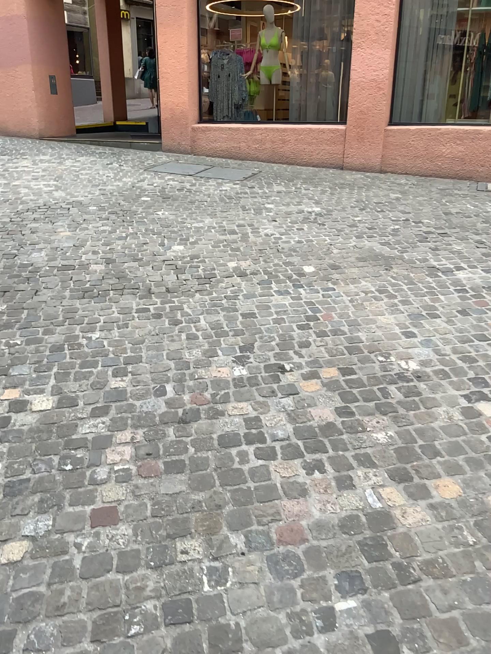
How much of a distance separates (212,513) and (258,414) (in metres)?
0.60

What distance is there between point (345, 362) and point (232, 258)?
166 centimetres

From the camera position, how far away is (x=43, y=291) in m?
3.61

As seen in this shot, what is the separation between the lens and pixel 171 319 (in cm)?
325

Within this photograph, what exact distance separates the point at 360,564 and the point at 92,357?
1.72 meters

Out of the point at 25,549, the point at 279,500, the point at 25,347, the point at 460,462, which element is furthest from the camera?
the point at 25,347

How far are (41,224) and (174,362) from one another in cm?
266

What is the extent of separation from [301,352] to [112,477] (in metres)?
1.24

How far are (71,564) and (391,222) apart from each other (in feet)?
13.6

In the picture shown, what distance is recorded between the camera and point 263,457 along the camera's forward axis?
7.11 feet

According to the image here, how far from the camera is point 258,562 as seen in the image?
1.72 metres

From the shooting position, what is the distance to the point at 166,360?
9.27 ft

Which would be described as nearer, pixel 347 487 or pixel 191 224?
pixel 347 487

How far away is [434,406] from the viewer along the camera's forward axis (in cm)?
248

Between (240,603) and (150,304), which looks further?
(150,304)

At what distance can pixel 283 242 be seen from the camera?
450cm

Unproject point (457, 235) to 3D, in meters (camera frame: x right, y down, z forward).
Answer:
(1.84, -0.73, 4.69)

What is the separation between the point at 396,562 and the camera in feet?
5.64

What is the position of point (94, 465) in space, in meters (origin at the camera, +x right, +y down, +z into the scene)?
(-0.58, 0.57, 2.12)

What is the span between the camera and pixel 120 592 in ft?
5.34

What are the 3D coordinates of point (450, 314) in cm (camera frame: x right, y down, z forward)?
(126, -3, 333)

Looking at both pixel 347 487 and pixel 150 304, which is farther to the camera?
pixel 150 304

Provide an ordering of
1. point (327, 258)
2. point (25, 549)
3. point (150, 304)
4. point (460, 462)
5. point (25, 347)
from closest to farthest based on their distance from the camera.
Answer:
1. point (25, 549)
2. point (460, 462)
3. point (25, 347)
4. point (150, 304)
5. point (327, 258)
